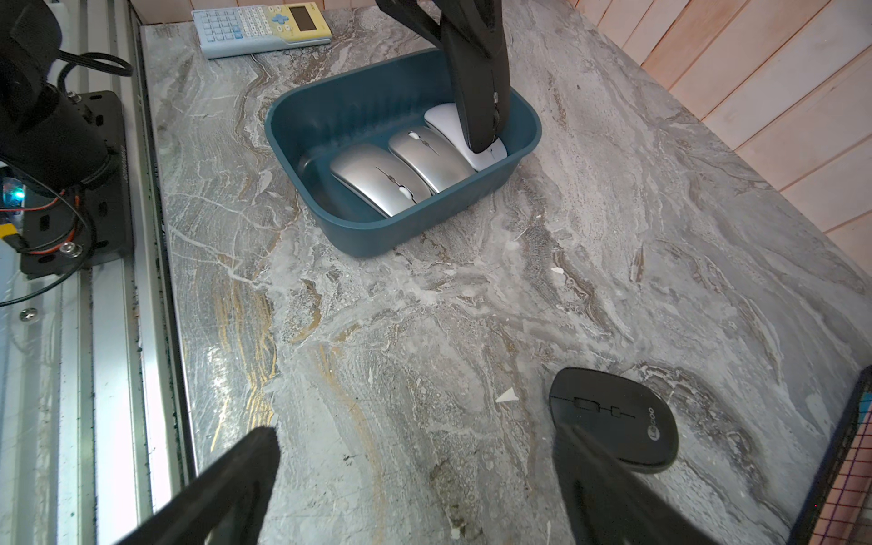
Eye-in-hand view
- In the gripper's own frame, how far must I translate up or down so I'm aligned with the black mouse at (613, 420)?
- Down: 4.1 in.
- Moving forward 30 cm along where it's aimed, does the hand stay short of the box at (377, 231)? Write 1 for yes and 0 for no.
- 0
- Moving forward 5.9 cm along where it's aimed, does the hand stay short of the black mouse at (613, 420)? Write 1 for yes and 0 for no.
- 1
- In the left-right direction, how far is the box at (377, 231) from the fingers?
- Left: 1.3 in.
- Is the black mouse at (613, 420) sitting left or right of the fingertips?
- Right.
